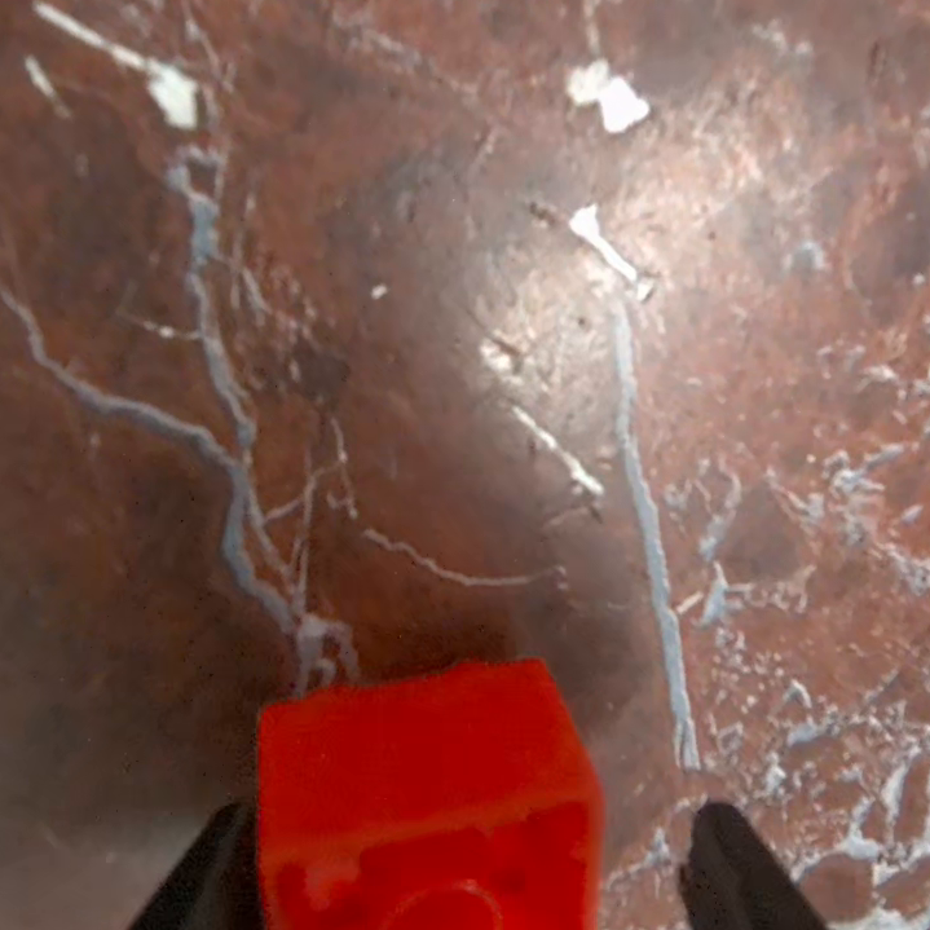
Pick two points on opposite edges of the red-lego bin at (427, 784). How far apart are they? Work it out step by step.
True size ≈ 3.2 cm
Edge pixels: (263, 898), (594, 898)
Apparent size = 594 − 263 = 331 px
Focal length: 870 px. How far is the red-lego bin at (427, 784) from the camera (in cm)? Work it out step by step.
Depth = focal length × true size / apparent size = 870 × 3.2 / 331 = 8.4 cm
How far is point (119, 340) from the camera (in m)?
0.082
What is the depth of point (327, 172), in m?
0.082
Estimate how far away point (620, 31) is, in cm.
8.5
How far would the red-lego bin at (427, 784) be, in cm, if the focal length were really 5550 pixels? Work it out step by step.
Depth = focal length × true size / apparent size = 5550 × 3.2 / 331 = 53.7 cm
